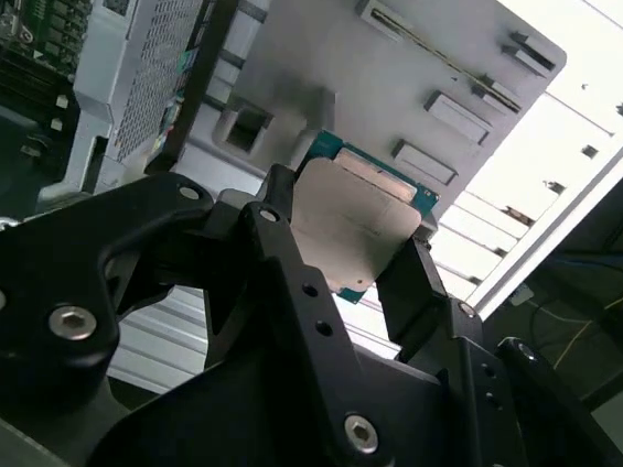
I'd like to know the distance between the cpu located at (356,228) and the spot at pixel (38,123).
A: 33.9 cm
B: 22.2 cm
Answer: A
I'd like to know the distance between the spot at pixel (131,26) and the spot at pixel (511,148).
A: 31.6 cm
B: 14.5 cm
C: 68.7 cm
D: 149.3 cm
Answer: A
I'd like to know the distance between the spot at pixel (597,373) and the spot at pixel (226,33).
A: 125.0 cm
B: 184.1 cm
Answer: B
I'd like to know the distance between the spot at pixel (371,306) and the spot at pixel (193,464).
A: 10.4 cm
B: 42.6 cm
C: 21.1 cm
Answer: B
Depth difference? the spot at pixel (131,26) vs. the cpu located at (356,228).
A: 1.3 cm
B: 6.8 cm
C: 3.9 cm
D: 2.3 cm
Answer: C
